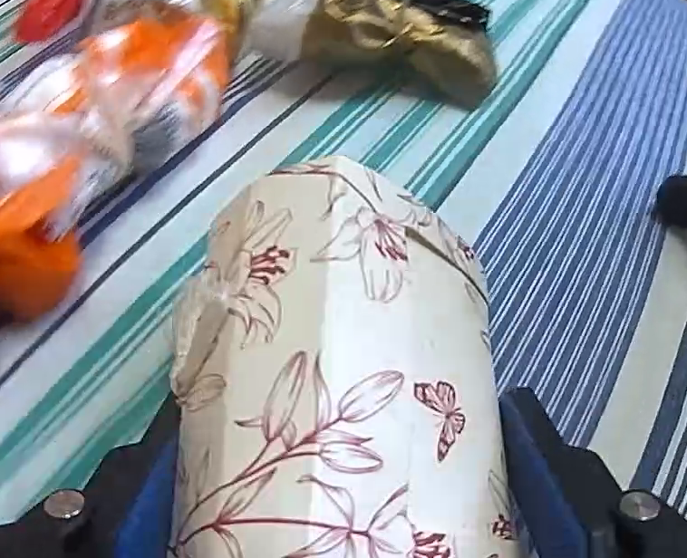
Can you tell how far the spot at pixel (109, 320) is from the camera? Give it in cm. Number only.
14.9
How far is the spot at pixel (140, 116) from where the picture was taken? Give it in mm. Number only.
156
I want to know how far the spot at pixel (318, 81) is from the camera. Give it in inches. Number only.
8.1
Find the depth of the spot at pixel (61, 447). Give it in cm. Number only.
12.9
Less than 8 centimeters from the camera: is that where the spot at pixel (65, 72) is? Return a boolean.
false
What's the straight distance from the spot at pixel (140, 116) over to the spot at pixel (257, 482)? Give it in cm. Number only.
12.0
